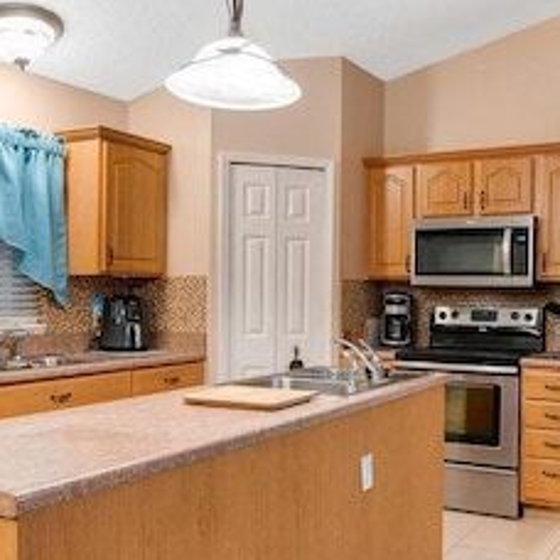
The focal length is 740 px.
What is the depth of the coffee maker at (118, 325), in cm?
444.1
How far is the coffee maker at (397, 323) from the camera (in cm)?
477.7
